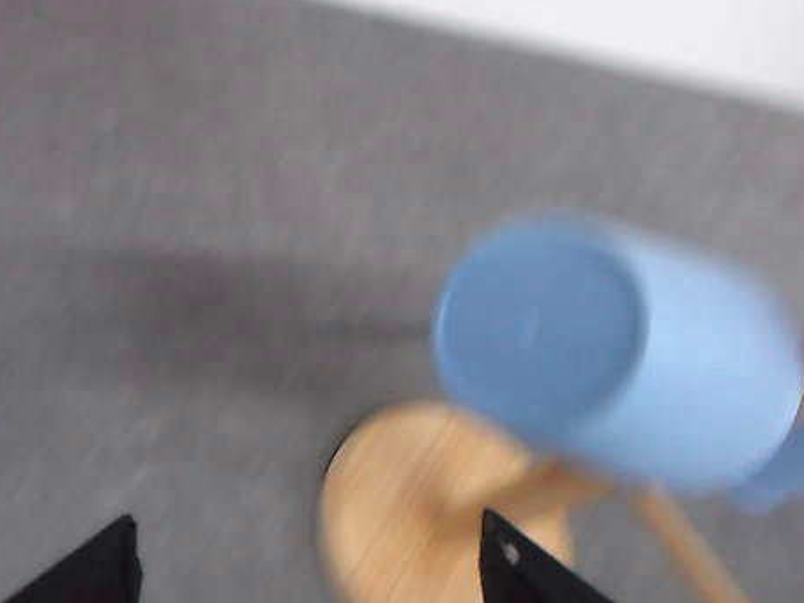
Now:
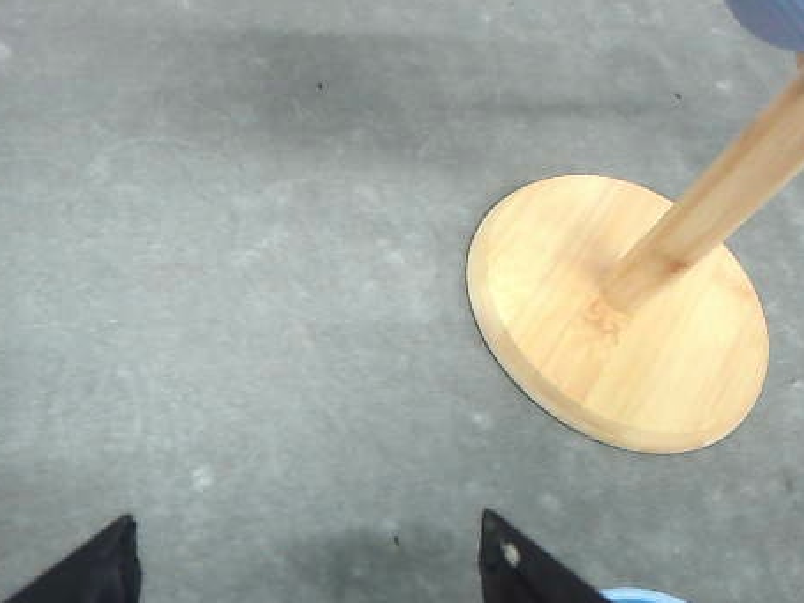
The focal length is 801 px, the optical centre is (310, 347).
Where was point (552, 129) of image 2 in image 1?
[402, 354]
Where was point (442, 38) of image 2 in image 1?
[309, 256]
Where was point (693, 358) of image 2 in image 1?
hidden
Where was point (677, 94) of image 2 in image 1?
hidden
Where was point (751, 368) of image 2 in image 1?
hidden
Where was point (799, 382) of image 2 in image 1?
out of view
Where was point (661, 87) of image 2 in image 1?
hidden
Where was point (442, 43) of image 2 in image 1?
[309, 262]
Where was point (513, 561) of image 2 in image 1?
on the gripper
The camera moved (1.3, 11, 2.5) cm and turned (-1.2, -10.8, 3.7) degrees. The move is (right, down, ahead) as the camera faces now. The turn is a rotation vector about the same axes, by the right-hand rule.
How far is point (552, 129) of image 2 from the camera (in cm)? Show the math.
Same point in image 1: (402, 354)
Lens distortion: small
With the camera's turn undone = (402, 354) rotated by (1.2, 10.8, -3.7) degrees = (560, 326)
Parallax in y = 326 − 129 = 197 px
Pixels from centre = 326 − 347 = -21 px
Depth = (focal length × move down − pixels from centre × move ahead) ÷ parallax = (801 × 11 − (-21) × 2.5) ÷ 197 = (8811 − (-52.5)) ÷ 197 = 8863.5 ÷ 197 = 45.0 cm
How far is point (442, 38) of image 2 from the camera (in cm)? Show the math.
Same point in image 1: (309, 256)
Lens distortion: small
With the camera's turn undone = (309, 256) rotated by (1.2, 10.8, -3.7) degrees = (455, 233)
Parallax in y = 233 − 38 = 195 px
Pixels from centre = 233 − 347 = -114 px
Depth = (focal length × move down − pixels from centre × move ahead) ÷ parallax = (801 × 11 − (-114) × 2.5) ÷ 195 = (8811 − (-285)) ÷ 195 = 9096 ÷ 195 = 46.6 cm
